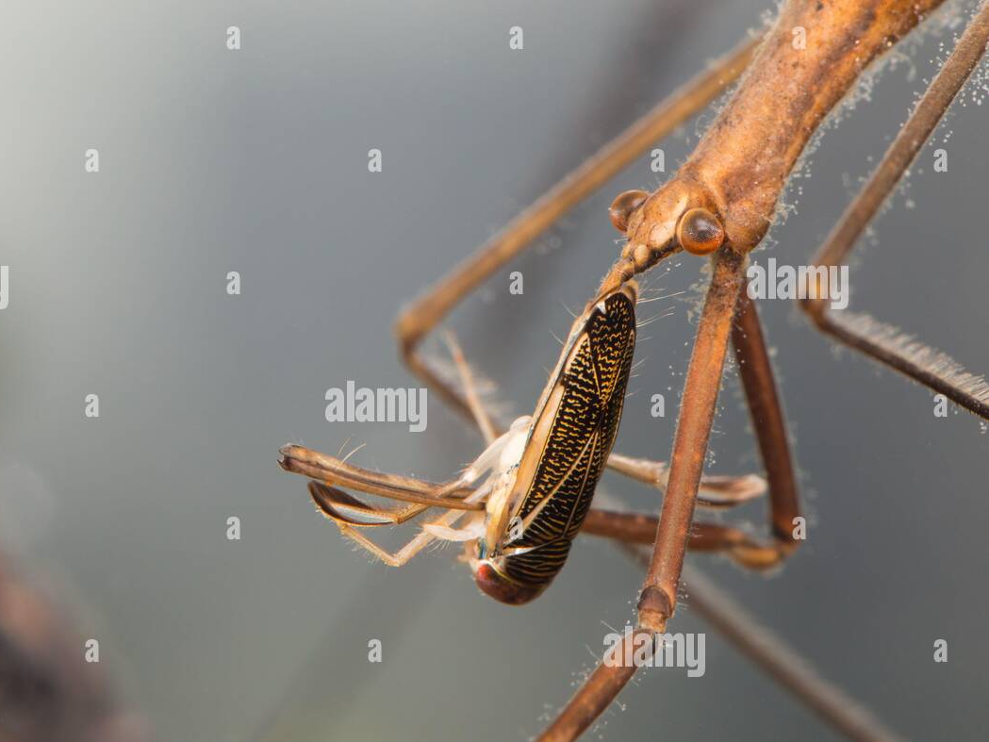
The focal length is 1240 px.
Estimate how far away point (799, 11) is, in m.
0.03
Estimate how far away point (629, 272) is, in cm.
3.3
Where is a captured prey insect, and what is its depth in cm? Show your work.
Pixel: (530, 472)
Endpoints: (342, 531), (757, 476)
Size in the image = √((757 - 342)² + (531 - 476)²) = 419 px
Physical size ≈ 1.1 cm
Distance from the camera = focal length · physical size / size in the image = 1240 · 1.1 / 419 = 3.3 cm
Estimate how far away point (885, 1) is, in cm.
3.5
